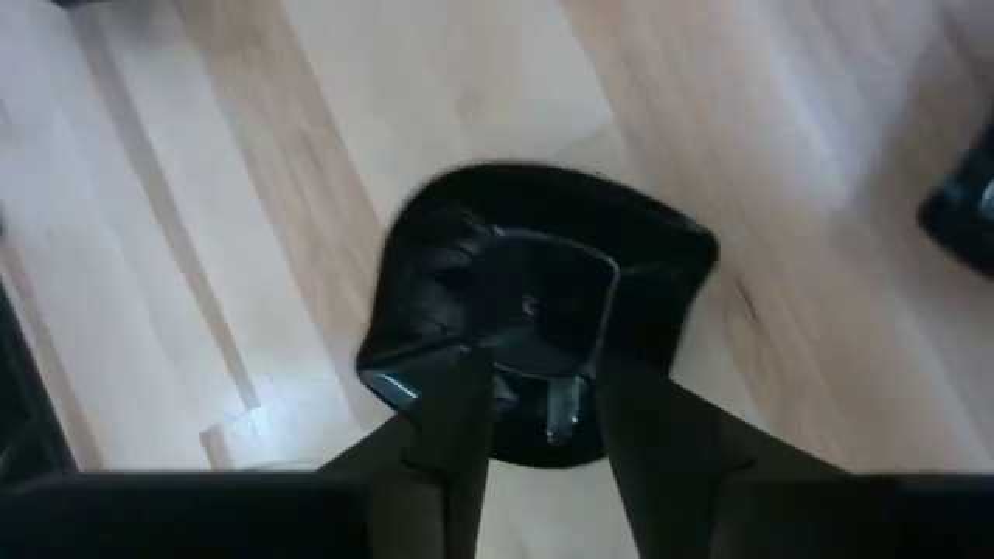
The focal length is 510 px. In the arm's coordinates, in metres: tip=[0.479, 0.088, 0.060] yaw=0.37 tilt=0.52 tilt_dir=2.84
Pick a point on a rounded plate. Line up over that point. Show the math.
Rounded plate: at (535, 336)
Going straight down, the gripper lands at: (576, 351)
Offset right in the image ≈ -0.012 m
Offset up in the image ≈ 0.003 m
Image right, in the arm's axes = (cos(yaw), sin(yaw)) = (cos(0.37), sin(0.37)) = (0.932, 0.362)
Image up, in the arm's axes = (-sin(yaw), cos(yaw)) = (-0.362, 0.932)
Move = offset right * image right + offset up * image up = -0.012 * (0.932, 0.362) + 0.003 * (-0.362, 0.932) = (-0.012, -0.002) m
New position = tip + move = (0.479, 0.088) + (-0.012, -0.002) = (0.467, 0.086) m
Distance to move = sqrt((-0.012)^2 + (-0.002)^2) = 0.012 m
Lined up already (within 0.02 m)? 0.012 < 0.02, so yes
